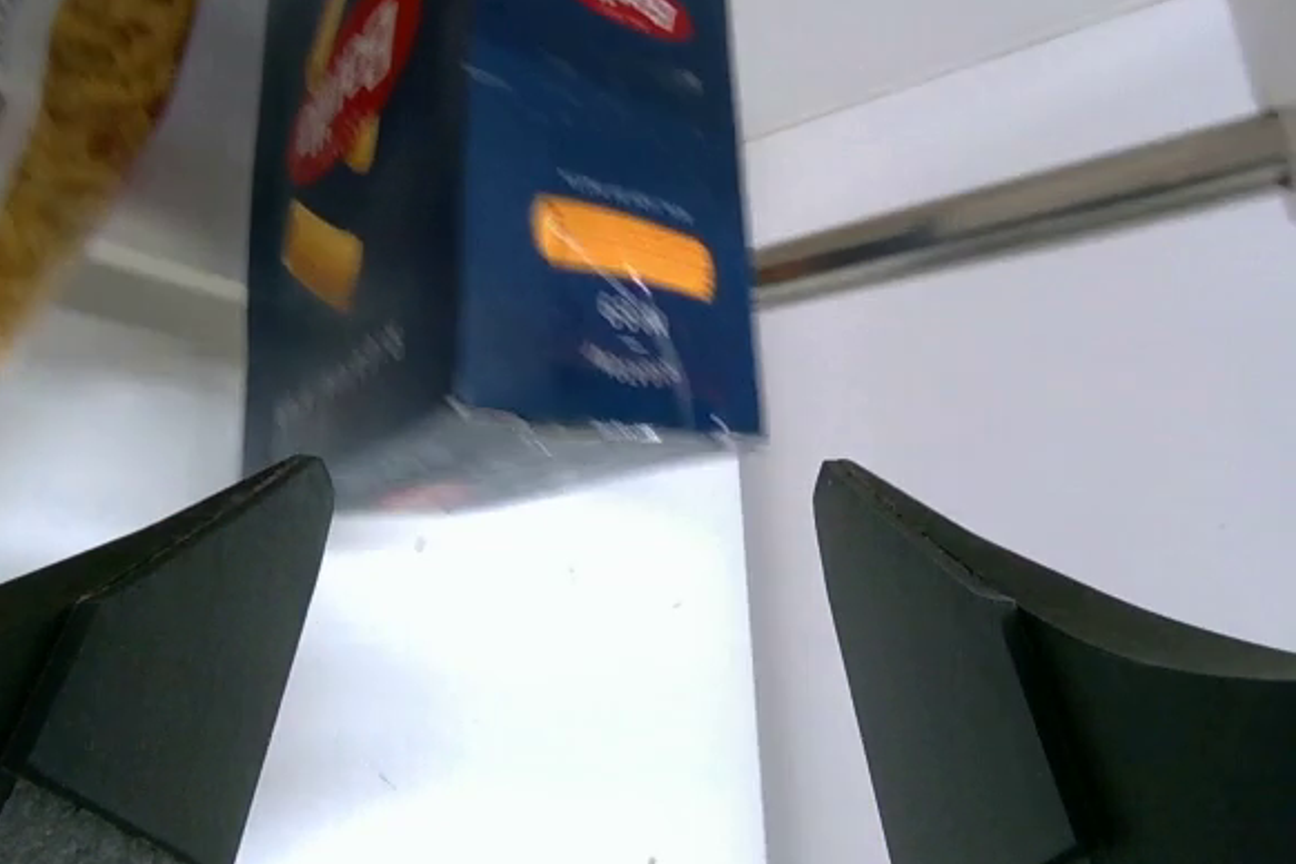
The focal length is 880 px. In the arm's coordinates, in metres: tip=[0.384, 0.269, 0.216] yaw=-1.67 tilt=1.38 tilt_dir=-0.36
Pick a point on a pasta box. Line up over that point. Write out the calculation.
Pasta box: at (506, 172)
Going straight down, the gripper lands at: (37, 575)
Offset right in the picture ~ -0.013 m (as if seen from straight overhead; perspective puts the point's pixel right of the landing spot)
Offset up in the picture ~ 0.056 m
Picture right, in the arm's axes = (cos(yaw), sin(yaw)) = (cos(-1.67), sin(-1.67)) = (-0.099, -0.995)
Picture up, in the arm's axes = (-sin(yaw), cos(yaw)) = (0.995, -0.099)
Move = offset right * picture right + offset up * picture up = -0.013 * (-0.099, -0.995) + 0.056 * (0.995, -0.099) = (0.057, 0.007) m
New position = tip + move = (0.384, 0.269) + (0.057, 0.007) = (0.441, 0.276) m
Distance to move = sqrt(0.057**2 + 0.007**2) = 0.057 m
Already lined up (within 0.02 m)? 0.057 >= 0.02, so no
